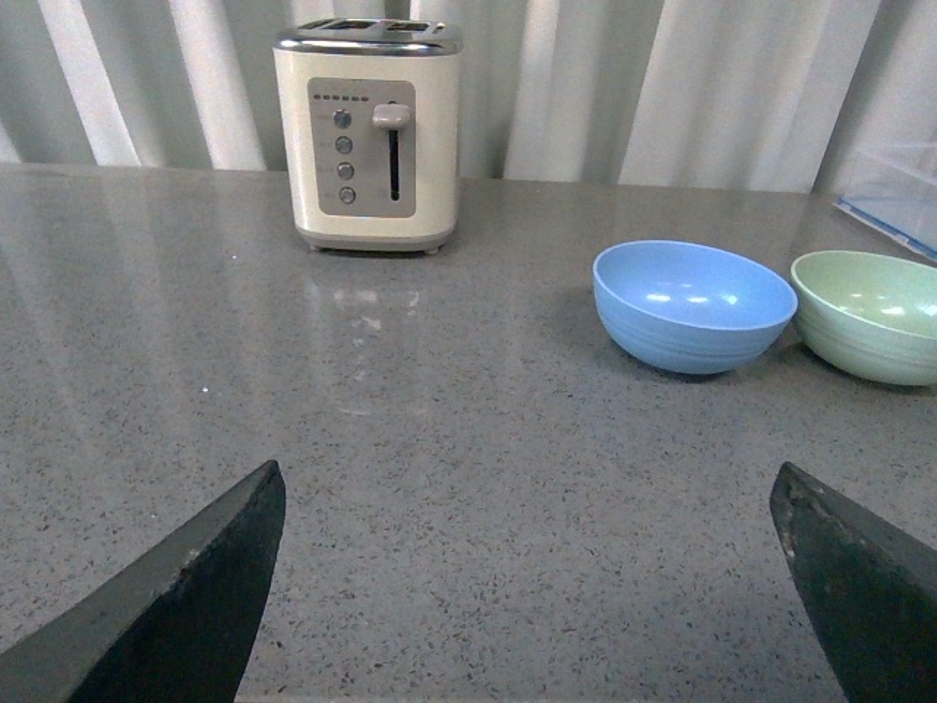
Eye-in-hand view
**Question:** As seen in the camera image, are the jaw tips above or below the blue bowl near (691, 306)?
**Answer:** below

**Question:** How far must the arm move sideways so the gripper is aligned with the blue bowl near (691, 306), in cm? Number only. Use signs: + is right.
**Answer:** 16.2

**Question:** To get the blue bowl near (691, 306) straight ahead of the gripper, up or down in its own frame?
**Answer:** down

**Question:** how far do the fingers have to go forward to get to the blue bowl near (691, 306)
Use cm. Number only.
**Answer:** 32.7

